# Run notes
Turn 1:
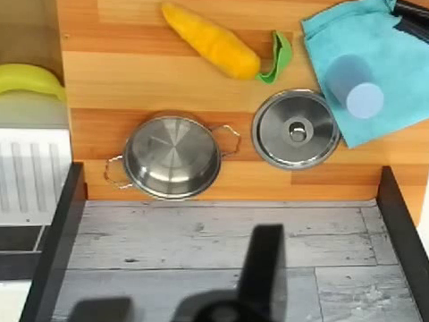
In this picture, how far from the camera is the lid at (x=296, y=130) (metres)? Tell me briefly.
I'd say 0.706 metres.
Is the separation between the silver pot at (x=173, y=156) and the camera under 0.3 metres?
no
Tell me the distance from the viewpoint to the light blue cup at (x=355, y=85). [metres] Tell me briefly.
I'd say 0.602 metres.
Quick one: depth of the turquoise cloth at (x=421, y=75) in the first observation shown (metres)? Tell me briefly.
Depth: 0.625 metres.
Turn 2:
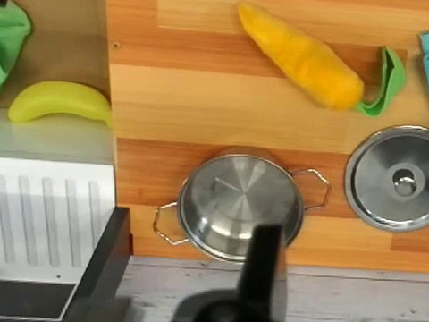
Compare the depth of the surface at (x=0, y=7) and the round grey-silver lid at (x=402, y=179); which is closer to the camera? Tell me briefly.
The round grey-silver lid at (x=402, y=179) is closest.
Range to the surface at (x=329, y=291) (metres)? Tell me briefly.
Somewhere near 0.533 metres.
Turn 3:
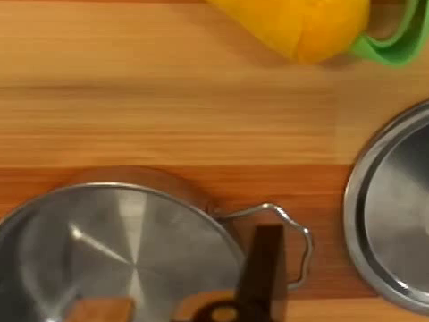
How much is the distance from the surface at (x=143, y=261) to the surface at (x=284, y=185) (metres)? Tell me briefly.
Looks like 0.063 metres.
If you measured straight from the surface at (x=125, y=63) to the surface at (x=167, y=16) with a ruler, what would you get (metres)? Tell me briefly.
I'd say 0.023 metres.
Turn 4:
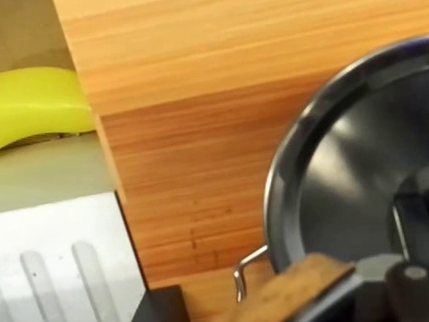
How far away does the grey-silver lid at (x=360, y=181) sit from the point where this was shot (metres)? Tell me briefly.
Looks like 0.179 metres.
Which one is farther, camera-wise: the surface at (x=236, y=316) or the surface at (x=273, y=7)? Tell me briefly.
The surface at (x=273, y=7), I'd say.
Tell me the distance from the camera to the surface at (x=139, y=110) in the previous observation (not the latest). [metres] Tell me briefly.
Its depth is about 0.247 metres.
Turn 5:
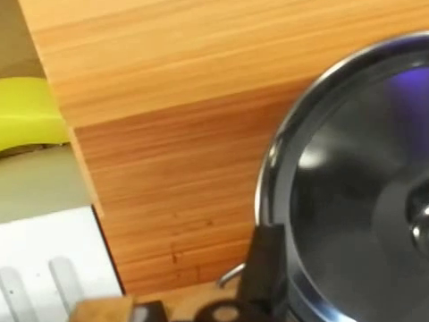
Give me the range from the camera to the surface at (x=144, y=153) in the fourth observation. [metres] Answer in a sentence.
The camera is 0.224 metres from the surface at (x=144, y=153) in the fourth observation.
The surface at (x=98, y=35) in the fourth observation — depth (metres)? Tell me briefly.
That's 0.213 metres.
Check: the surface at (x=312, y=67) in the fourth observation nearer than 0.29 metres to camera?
yes
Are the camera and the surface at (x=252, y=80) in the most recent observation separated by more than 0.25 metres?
no
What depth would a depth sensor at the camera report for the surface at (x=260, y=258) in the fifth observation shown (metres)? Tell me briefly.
That's 0.137 metres.
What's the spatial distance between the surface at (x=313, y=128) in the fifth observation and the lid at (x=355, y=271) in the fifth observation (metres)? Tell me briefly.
It comes to 0.044 metres.
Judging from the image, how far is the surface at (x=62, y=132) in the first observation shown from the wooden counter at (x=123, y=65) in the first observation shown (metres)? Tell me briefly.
Roughly 0.105 metres in a straight line.
